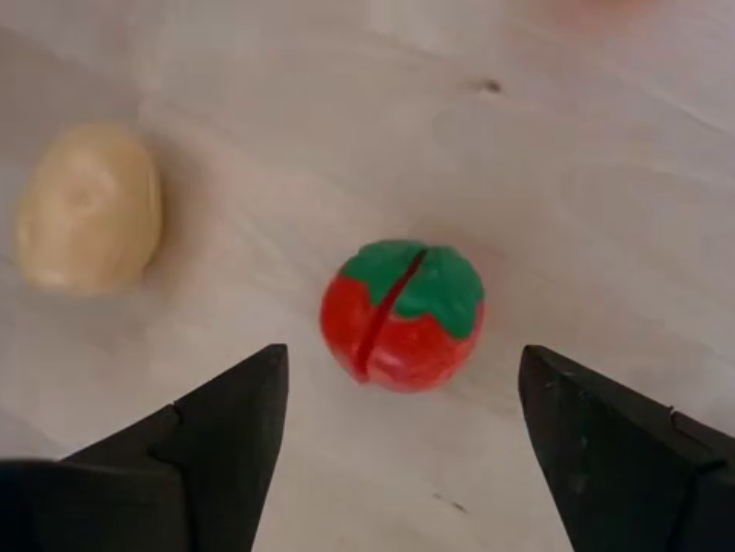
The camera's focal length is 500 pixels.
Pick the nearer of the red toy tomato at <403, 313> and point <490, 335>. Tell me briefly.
Looks like the red toy tomato at <403, 313>.
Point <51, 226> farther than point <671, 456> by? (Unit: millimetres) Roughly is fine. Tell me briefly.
by 90mm
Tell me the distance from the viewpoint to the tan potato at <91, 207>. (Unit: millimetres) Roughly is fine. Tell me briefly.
The depth is 151mm.
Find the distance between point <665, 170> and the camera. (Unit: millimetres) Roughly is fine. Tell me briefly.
The depth is 143mm.
